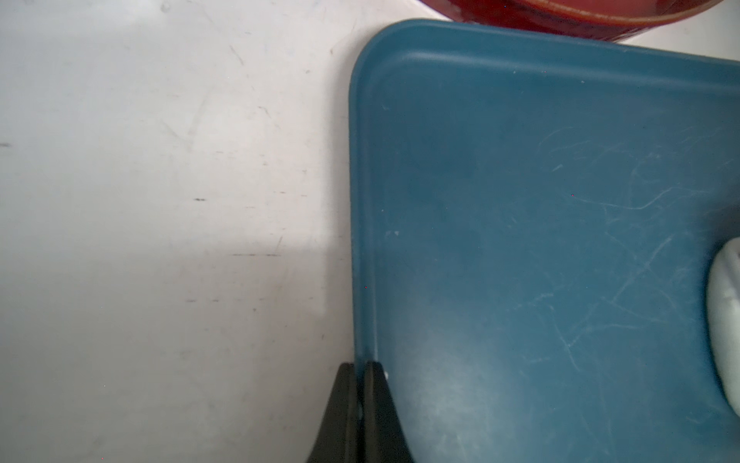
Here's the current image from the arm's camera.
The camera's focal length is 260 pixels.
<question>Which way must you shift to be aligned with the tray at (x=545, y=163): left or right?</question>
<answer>right</answer>
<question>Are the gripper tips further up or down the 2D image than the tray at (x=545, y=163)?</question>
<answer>down</answer>
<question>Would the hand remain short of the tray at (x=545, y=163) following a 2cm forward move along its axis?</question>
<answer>yes</answer>
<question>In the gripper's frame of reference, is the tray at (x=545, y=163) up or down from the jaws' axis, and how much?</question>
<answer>up: 5.9cm</answer>
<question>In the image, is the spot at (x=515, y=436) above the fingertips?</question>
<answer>no</answer>
